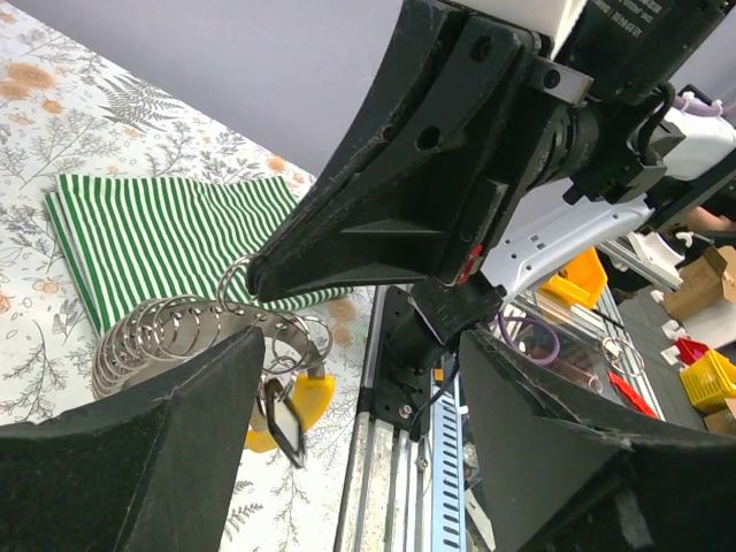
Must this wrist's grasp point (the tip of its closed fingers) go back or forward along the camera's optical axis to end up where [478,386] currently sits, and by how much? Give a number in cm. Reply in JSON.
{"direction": "back", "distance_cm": 2.3}

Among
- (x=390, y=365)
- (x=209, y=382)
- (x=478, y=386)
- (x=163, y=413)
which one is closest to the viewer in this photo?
(x=163, y=413)

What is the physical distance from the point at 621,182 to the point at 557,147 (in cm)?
8.7

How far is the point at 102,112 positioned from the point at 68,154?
10.0cm

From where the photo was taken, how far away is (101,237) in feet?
1.344

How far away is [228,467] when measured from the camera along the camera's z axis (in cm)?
11.1

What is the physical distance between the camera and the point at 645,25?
185 millimetres

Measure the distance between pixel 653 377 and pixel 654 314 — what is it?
3.443 feet

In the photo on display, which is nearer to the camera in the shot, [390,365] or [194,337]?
[194,337]

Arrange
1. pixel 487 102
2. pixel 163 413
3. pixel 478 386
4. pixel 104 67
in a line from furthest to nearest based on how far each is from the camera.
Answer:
1. pixel 104 67
2. pixel 487 102
3. pixel 478 386
4. pixel 163 413

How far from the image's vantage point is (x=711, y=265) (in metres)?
3.727

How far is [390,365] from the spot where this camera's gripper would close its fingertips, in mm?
365

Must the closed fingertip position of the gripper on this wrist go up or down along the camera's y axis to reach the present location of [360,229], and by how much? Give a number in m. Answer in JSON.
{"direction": "up", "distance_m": 0.038}

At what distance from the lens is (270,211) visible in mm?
565

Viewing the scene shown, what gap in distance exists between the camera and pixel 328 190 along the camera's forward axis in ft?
0.521

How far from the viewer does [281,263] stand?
0.501 ft

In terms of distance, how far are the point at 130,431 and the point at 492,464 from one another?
8.4 centimetres

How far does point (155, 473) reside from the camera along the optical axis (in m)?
0.074

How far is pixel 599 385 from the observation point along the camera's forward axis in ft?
2.426

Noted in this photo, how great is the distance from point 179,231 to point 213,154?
0.175 metres

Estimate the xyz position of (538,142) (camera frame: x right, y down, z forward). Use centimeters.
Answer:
(6.2, -5.1, 16.4)

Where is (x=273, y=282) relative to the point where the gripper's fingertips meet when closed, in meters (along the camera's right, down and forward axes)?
(-0.030, -0.018, 0.006)

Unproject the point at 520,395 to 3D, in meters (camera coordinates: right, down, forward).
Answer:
(0.031, 0.023, 0.092)

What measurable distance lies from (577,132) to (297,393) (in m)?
0.182

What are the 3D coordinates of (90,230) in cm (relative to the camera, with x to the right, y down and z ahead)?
(-25.7, -4.7, 40.5)

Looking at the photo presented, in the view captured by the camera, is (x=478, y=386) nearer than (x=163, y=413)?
No
